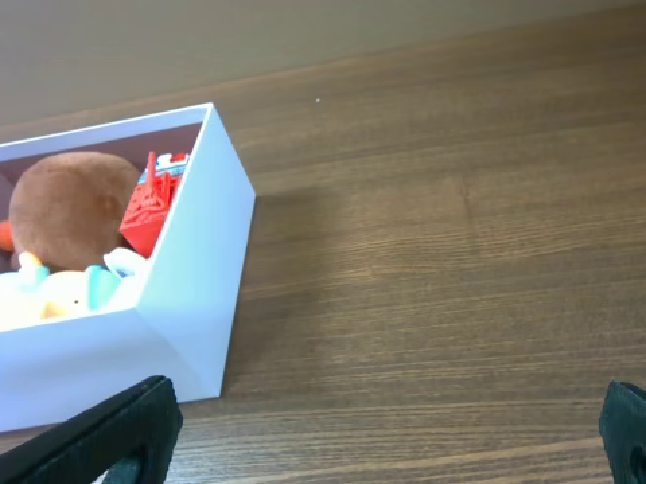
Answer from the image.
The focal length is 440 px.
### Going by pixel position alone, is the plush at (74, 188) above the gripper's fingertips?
Yes.

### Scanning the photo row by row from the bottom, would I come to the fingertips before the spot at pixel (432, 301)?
Yes.

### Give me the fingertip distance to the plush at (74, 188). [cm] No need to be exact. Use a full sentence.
Measured from the fingertips, the plush at (74, 188) is 30 centimeters away.

